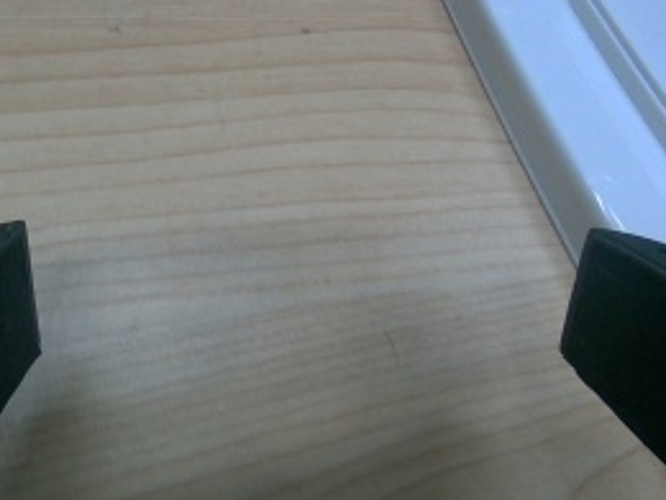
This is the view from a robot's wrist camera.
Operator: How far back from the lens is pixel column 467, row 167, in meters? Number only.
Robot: 0.147
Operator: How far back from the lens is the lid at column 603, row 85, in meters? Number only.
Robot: 0.168
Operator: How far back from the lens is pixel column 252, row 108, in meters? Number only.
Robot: 0.143
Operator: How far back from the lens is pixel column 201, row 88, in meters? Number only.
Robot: 0.143
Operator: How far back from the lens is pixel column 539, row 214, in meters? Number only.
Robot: 0.144
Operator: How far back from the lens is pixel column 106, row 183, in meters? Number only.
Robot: 0.123
